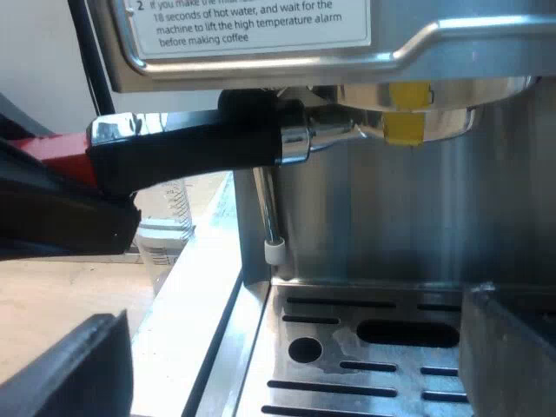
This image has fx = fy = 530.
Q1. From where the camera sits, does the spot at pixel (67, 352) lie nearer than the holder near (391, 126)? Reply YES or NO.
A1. YES

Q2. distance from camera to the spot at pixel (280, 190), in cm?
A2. 31.2 centimetres, roughly.

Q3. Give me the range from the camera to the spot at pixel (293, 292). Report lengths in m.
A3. That's 0.337 metres.

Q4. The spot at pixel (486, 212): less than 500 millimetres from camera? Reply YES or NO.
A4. YES

